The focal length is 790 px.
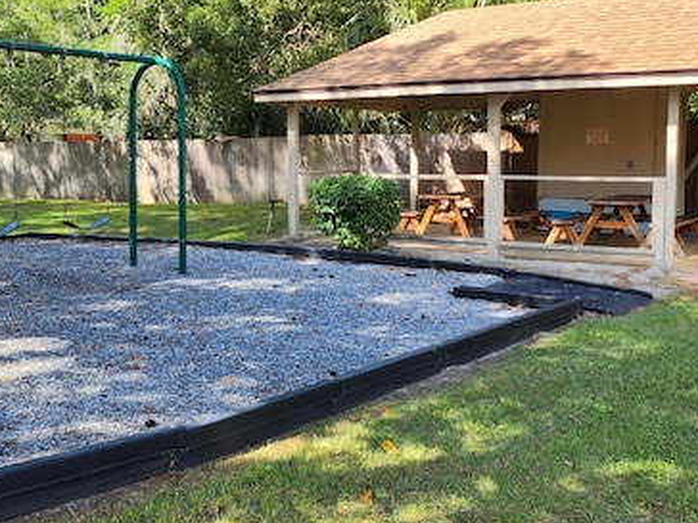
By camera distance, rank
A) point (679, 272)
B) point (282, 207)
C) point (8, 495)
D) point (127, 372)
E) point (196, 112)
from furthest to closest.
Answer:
point (196, 112), point (282, 207), point (679, 272), point (127, 372), point (8, 495)

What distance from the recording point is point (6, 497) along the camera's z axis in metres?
3.21

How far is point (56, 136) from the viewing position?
82.3ft

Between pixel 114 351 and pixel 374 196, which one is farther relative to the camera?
pixel 374 196

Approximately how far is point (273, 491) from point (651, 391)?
2644 millimetres

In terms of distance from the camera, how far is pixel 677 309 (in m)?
7.60

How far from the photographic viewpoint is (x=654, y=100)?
11.7 m

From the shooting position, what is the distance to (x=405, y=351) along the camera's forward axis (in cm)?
577

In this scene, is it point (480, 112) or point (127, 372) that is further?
point (480, 112)

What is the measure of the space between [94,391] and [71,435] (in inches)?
29.7

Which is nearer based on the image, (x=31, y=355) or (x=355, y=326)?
(x=31, y=355)

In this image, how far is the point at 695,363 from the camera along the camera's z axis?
18.7 feet

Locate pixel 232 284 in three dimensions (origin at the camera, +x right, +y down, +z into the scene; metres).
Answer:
(-1.23, 0.24, 8.33)

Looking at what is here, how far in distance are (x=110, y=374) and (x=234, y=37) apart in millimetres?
14715

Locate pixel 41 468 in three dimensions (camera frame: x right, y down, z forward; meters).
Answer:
(-1.31, 0.88, 3.32)

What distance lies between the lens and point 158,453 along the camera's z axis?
3.70 m

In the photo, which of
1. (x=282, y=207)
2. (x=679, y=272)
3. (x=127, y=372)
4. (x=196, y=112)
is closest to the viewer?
(x=127, y=372)

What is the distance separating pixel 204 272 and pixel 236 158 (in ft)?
38.0

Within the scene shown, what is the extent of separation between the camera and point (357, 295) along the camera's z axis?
788 cm

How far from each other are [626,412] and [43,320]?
14.9 ft

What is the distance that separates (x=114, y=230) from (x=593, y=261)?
8222 mm

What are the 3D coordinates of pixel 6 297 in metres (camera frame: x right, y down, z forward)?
(-3.32, 0.36, 7.47)

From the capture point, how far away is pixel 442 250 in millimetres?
11231
